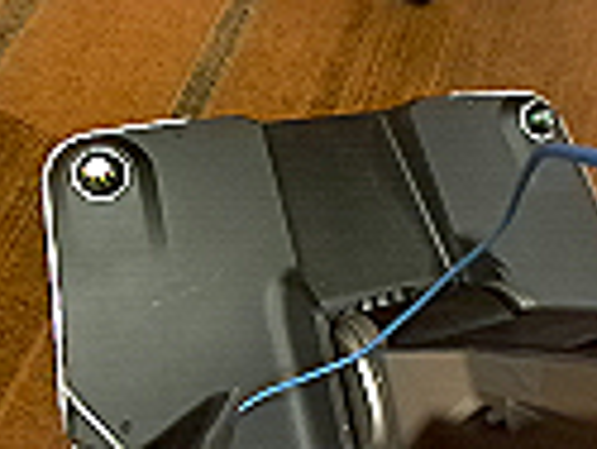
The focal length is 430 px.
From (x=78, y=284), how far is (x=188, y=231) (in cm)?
11.1

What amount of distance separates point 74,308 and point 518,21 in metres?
1.065

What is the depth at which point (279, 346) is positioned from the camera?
1.344 feet

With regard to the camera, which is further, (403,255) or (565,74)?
(565,74)

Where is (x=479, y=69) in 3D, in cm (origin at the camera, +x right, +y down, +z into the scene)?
(38.4, -32.9, 91.8)

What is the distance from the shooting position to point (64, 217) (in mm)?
412

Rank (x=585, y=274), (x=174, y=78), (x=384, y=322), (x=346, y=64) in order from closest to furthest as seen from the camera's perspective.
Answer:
(x=384, y=322)
(x=585, y=274)
(x=174, y=78)
(x=346, y=64)

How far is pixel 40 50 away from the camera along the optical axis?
0.726 metres

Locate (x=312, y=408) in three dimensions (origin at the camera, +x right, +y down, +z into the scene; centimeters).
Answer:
(1.3, 16.4, 38.7)

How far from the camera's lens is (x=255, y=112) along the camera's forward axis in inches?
30.79

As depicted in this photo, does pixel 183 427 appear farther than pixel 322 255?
No

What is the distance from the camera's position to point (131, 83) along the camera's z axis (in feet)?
2.455

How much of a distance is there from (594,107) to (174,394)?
1.058 m

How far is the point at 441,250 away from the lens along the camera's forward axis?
0.517m

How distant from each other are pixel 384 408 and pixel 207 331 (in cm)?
17.6

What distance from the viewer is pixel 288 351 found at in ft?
1.339

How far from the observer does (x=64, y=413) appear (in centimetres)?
36.5
